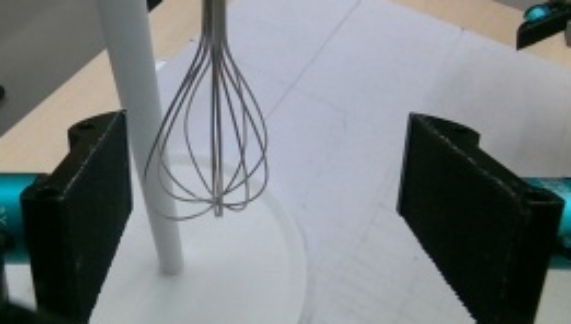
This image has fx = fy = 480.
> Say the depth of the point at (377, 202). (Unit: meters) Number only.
0.434
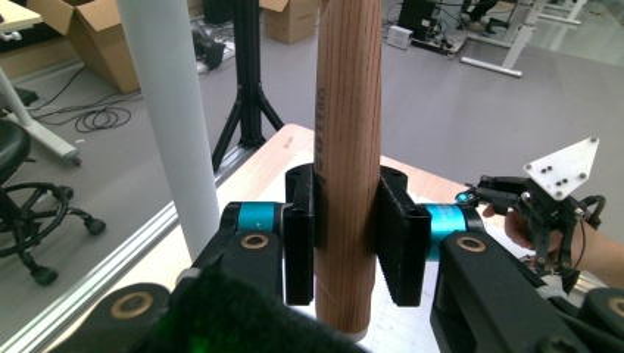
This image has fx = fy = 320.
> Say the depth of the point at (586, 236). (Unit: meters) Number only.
0.385
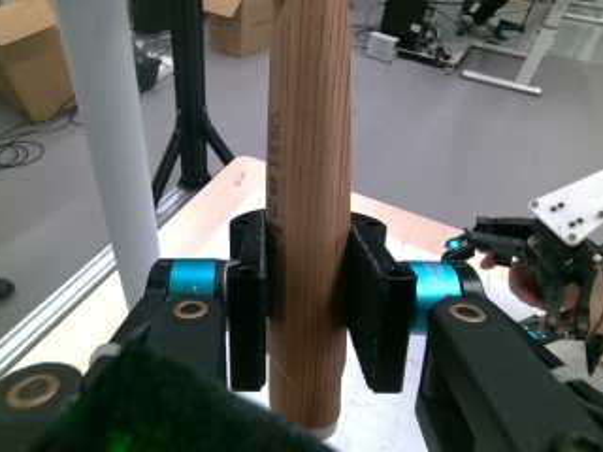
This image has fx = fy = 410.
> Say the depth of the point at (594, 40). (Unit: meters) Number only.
3.720
